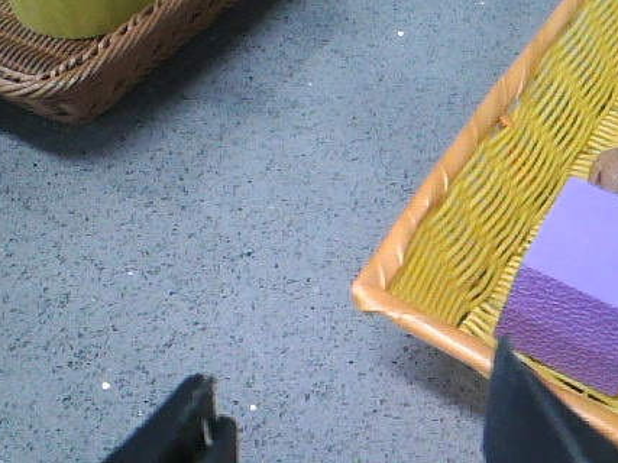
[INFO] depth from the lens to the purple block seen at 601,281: 11.2 inches
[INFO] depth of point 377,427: 13.0 inches
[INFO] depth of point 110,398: 13.7 inches
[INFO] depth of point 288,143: 17.8 inches
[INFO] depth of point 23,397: 13.8 inches
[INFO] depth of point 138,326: 14.7 inches
